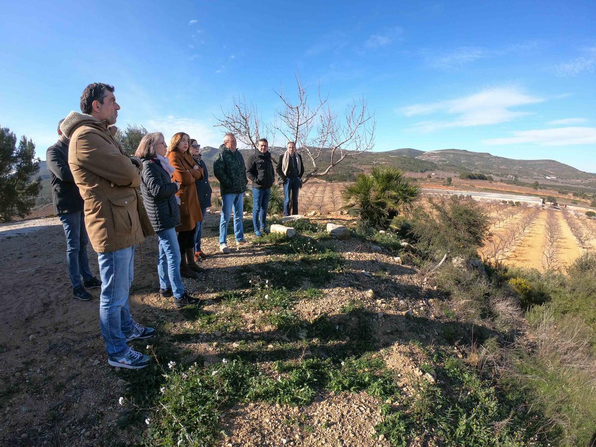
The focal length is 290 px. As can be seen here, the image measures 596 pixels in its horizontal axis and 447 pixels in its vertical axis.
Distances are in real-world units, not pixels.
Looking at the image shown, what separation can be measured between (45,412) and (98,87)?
2.48m

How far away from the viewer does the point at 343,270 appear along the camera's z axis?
4828 millimetres

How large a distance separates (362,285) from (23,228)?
8397mm

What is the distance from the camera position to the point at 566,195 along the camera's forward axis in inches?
2270

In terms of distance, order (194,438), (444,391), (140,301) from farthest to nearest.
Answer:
(140,301), (444,391), (194,438)

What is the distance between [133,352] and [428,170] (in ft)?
265

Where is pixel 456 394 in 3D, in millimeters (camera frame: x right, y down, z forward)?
(1626, 1759, 2969)

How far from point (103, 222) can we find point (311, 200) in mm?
17658

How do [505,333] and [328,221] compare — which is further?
[328,221]

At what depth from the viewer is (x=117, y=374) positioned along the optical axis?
2492mm

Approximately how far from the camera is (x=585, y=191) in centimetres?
6725

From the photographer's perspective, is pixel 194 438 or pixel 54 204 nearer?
pixel 194 438

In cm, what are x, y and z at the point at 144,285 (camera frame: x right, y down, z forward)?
(-205, 82, 385)

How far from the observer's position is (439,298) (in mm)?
5012

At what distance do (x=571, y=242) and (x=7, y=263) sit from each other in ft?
93.5

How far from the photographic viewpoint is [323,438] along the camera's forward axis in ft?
7.24

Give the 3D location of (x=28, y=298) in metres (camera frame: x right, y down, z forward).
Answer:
(-3.19, 0.89, 3.42)

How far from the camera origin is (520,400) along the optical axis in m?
3.28

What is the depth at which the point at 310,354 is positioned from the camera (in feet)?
9.90

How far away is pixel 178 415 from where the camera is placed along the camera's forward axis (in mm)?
2154

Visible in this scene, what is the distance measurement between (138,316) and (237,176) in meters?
2.44

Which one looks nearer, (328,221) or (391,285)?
(391,285)

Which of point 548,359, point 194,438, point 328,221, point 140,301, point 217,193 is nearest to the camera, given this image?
point 194,438
